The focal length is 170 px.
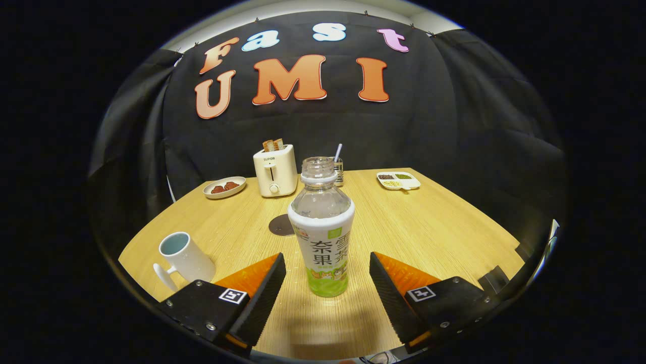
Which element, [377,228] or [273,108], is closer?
[377,228]

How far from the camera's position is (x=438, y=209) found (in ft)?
1.219

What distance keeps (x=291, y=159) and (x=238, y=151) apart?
0.405 m

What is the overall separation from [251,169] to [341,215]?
2.540 feet

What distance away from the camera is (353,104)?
63.7 cm

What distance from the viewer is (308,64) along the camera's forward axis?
0.547m

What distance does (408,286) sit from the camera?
0.080 metres

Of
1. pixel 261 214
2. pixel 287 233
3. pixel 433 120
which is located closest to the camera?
pixel 287 233

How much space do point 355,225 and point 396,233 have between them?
91mm

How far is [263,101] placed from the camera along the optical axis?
24.66 inches

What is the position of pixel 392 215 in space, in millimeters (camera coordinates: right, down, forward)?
(158, 73, 374)

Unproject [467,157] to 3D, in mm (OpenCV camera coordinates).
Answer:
(738, -185, 623)

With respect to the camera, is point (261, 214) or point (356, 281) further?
point (261, 214)

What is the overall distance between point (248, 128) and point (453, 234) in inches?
35.26

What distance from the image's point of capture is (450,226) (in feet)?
0.961

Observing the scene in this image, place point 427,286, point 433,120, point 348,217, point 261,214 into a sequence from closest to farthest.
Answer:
1. point 427,286
2. point 348,217
3. point 261,214
4. point 433,120

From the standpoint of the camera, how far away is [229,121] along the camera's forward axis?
2.202 feet

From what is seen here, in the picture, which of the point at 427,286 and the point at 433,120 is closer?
the point at 427,286

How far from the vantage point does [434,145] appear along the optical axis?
2.273ft

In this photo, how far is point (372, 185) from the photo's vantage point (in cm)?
57.5

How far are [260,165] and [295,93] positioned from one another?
429mm

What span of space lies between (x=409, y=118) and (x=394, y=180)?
0.393 m

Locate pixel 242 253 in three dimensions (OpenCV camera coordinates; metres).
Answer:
(-0.162, 0.142, 0.263)
